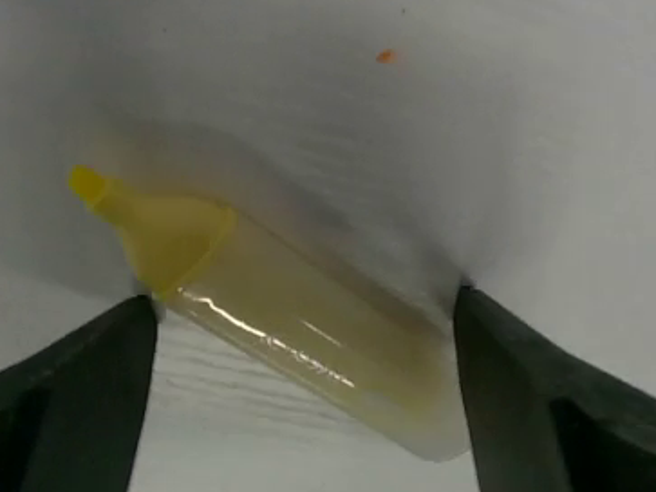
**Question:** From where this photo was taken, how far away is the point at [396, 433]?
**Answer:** approximately 16.4 cm

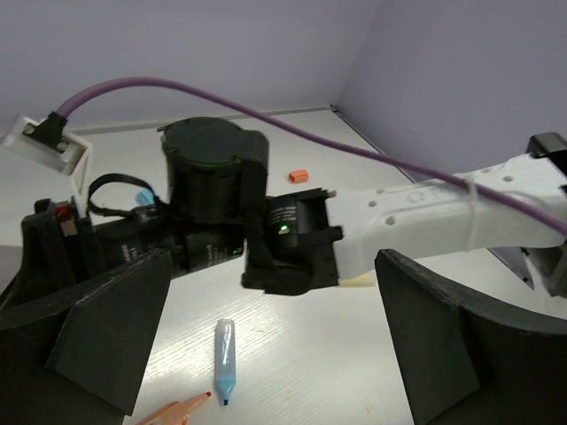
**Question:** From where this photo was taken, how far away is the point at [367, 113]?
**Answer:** approximately 100.4 cm

